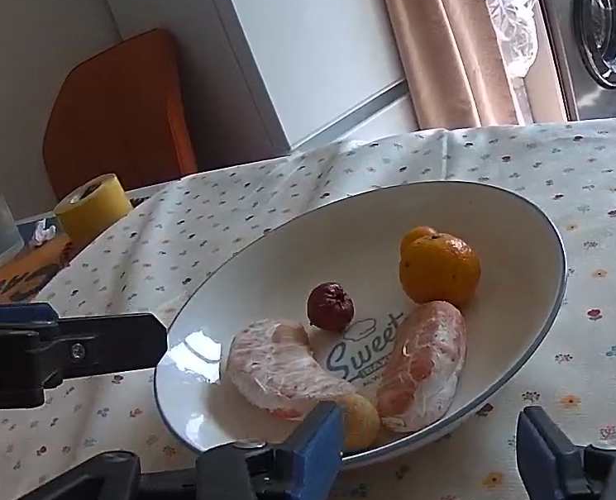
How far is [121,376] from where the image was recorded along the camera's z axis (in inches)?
14.38

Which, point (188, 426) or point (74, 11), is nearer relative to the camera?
point (188, 426)

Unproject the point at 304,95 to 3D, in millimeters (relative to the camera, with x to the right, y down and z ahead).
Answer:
(-12, -288, 1131)

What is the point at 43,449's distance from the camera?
1.149ft

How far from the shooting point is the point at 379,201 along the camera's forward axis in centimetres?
37.0

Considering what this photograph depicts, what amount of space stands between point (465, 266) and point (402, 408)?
83mm

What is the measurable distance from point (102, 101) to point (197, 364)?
1101mm

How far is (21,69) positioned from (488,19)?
1072mm

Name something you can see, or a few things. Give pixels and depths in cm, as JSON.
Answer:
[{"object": "plate", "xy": [327, 236], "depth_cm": 37.3}, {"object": "orange chair", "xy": [121, 112], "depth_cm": 123.8}]

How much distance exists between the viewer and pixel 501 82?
1.307 meters

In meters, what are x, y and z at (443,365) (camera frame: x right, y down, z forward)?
(0.054, 0.047, 0.243)

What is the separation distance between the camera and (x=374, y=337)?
31.1cm

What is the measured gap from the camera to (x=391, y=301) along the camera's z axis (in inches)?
13.06

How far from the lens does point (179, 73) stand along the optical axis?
4.143ft

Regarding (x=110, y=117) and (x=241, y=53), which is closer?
(x=241, y=53)

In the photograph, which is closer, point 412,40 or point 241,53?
point 241,53

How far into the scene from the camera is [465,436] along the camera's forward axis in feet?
0.786

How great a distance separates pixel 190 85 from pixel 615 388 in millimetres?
1162
